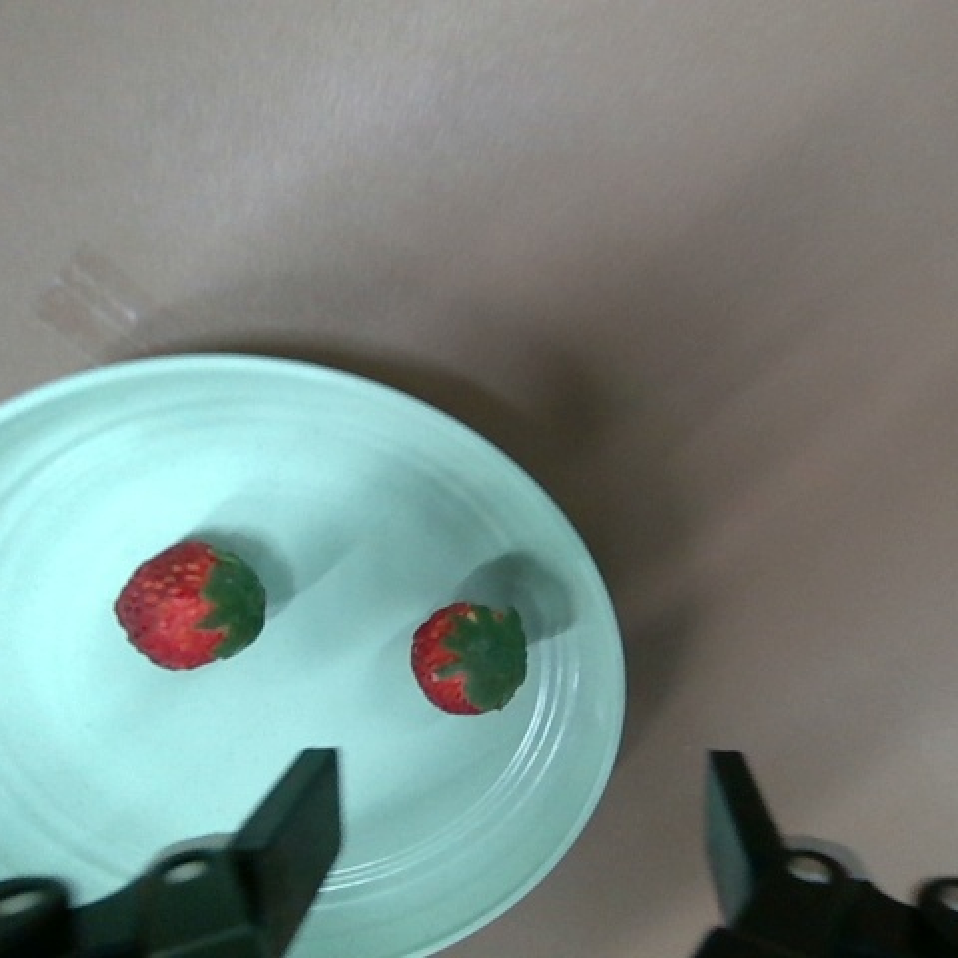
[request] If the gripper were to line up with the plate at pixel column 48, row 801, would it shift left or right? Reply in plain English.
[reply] To reach the plate at pixel column 48, row 801, the hand has to go left.
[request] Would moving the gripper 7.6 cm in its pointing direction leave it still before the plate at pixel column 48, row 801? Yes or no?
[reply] no
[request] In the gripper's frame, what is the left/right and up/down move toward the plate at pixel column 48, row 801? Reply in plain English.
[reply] To line the gripper up with the plate at pixel column 48, row 801 in its own frame, it should move 14.0 cm to the left and 3.2 cm down.
